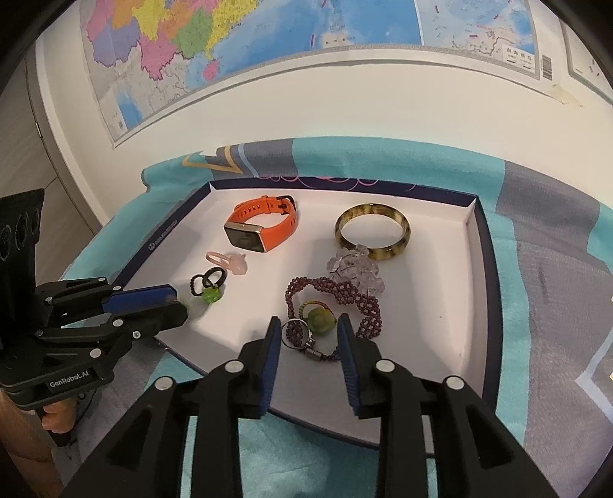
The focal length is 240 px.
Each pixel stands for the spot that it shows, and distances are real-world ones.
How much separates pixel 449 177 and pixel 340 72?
6.52 inches

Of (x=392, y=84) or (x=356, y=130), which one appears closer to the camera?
(x=392, y=84)

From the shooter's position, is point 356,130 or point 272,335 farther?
point 356,130

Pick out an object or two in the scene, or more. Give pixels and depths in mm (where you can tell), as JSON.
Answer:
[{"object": "small pink ring", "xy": [230, 262]}, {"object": "silver ring", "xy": [310, 341]}, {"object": "bright green stone", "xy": [211, 295], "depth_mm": 167}, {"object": "shiny dark screen", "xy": [245, 237], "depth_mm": 191}]

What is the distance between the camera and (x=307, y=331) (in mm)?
135

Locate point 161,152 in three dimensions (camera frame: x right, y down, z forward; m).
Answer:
(-0.324, -0.247, 0.401)

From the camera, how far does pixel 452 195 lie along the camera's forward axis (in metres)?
0.16

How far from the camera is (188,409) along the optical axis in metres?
0.06

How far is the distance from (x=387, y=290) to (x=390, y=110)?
19.5 cm

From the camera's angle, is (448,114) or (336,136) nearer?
(448,114)

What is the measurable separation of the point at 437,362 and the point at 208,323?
155 mm

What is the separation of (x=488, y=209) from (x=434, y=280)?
0.475 ft

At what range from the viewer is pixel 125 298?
0.13 m

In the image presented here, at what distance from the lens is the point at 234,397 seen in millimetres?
66

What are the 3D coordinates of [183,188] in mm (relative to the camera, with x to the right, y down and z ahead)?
(-232, -142, 377)

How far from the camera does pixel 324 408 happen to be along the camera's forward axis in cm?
10.9

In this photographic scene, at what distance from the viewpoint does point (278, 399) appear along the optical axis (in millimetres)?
116

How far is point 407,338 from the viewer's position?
12.5 cm
